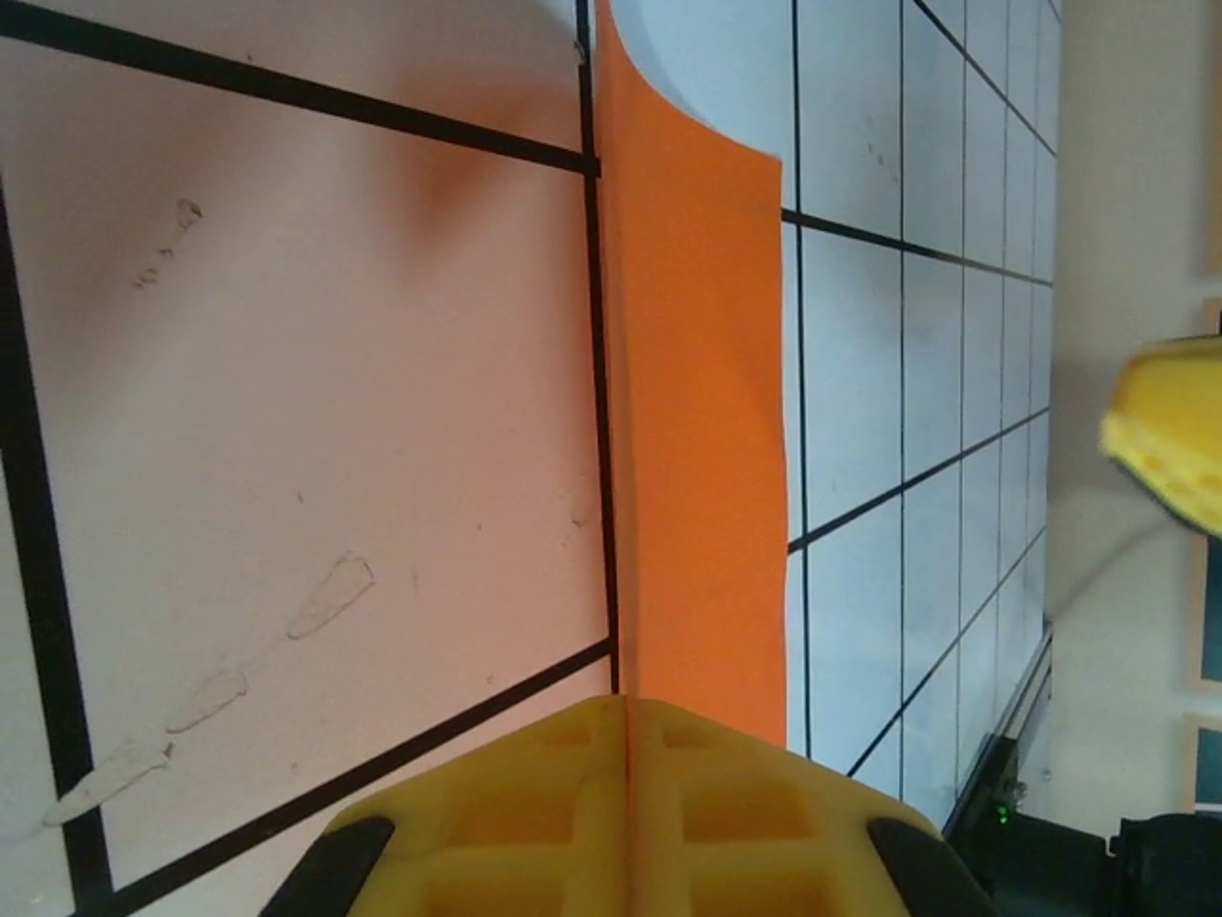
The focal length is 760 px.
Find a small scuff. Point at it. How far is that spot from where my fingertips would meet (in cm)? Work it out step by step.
Where the fingertips would meet: at (618, 738), depth ≈ 9.4 cm
Small scuff: at (350, 577), depth ≈ 11.3 cm
Forward = object depth - fingertip depth = 11.3 - 9.4 = 1.9 cm
Right of the fingertips ≈ -4.0 cm
Down from the fingertips ≈ -1.7 cm
Total distance = √(forward² + right² + down²) = √(1.9² + (-4.0)² + (-1.7)²) = 4.7 cm
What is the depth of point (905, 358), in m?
0.316
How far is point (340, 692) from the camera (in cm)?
11.3
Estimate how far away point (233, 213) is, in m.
0.097
